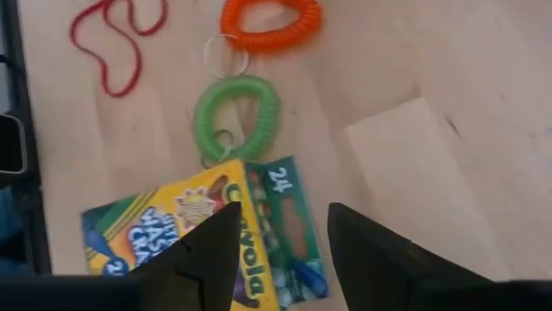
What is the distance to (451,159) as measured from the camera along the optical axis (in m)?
0.147

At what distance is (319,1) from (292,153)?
0.287ft

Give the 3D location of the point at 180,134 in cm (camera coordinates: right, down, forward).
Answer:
(-5.8, -1.3, 18.4)

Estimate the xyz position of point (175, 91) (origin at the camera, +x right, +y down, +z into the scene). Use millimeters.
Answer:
(-62, -39, 191)

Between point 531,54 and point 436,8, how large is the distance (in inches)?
1.86

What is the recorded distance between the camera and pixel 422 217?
0.477 feet

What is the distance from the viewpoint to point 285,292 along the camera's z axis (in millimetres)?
135

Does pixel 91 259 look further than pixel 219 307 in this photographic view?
Yes

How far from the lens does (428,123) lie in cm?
15.2

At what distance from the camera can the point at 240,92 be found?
17.7 cm

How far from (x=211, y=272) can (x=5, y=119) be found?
0.214m

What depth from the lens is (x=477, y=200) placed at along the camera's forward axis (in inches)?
5.56

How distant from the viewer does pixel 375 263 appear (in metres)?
0.073

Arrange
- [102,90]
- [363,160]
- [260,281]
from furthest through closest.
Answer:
[102,90] → [363,160] → [260,281]

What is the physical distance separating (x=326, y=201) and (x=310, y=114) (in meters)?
0.047

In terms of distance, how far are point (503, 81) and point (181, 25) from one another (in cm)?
18.0

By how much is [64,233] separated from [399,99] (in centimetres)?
21.6

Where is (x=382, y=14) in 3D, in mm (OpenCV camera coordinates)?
(55, -74, 167)

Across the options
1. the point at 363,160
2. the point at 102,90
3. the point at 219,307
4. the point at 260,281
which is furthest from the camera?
the point at 102,90

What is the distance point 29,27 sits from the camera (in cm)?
23.5

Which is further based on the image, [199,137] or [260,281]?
[199,137]

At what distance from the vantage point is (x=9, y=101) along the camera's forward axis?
0.221 metres

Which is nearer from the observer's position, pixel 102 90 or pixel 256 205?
pixel 256 205
